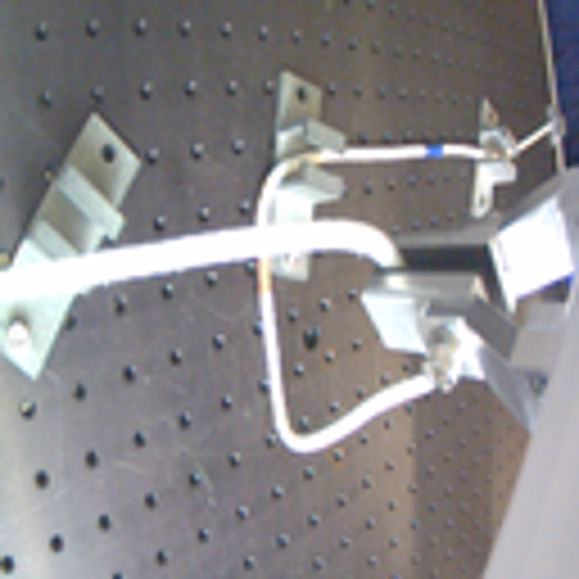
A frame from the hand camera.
1. The fixture near (92, 183) — depth? Measure in millimetres.
about 191 mm
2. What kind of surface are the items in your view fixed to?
They are fixed to a dark metal board covered in a regular grid of holes.
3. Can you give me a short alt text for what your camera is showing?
White cables routed through metal brackets
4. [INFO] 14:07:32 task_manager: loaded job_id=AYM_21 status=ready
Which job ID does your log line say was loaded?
The log says the loaded job ID was AYM_21.
5. how far between the fixture near (92, 183) and the point at (178, 133)
Measure in millimetres.
about 47 mm
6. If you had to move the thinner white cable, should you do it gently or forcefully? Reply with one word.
Gently
